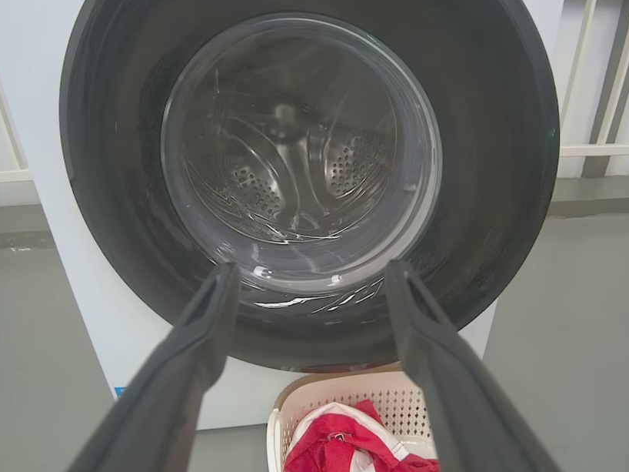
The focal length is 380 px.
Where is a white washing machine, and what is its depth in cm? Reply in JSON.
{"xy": [282, 99], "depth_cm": 44.4}
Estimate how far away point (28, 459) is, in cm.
63.6
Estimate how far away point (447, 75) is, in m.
0.367
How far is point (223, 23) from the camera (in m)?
0.369
